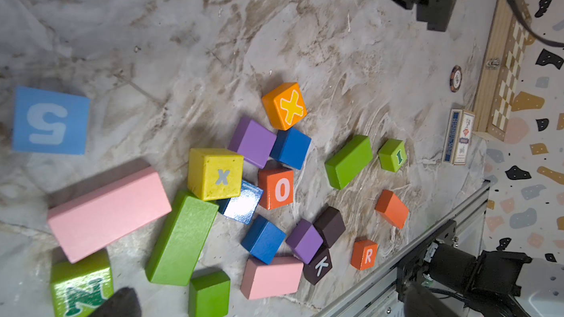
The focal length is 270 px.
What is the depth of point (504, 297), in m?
0.38
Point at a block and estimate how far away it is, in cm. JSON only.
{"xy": [109, 213], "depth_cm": 16.1}
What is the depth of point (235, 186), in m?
0.19
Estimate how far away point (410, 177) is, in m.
0.41
